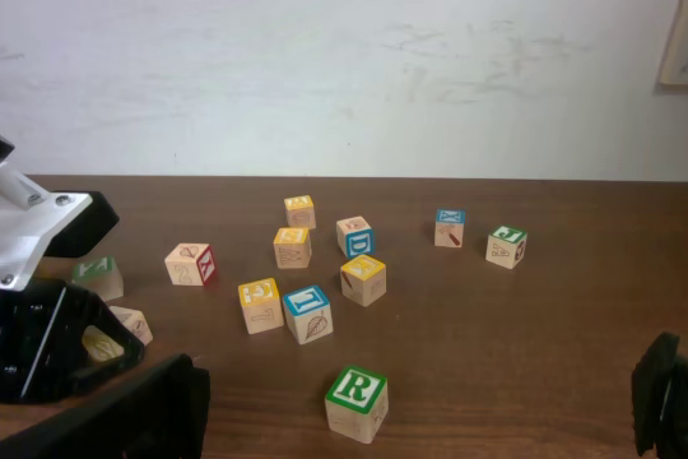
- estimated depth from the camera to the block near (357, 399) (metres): 0.25
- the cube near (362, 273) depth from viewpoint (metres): 0.36
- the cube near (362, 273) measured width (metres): 0.04
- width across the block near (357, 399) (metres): 0.04
